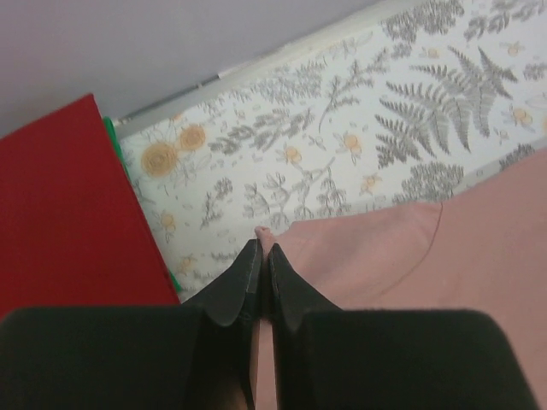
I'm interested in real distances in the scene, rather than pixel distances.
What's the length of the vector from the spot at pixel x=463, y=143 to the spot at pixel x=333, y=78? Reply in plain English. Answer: About 13.9 centimetres.
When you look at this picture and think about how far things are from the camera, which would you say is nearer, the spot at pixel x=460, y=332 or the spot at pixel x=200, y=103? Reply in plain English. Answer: Closer: the spot at pixel x=460, y=332
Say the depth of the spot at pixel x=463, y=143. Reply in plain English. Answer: Looks like 30.7 centimetres.
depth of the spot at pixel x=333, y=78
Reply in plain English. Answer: The depth is 33.9 centimetres.
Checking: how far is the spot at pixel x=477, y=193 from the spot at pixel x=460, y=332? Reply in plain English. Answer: About 31.0 centimetres apart.
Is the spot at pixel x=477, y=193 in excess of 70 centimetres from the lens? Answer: No
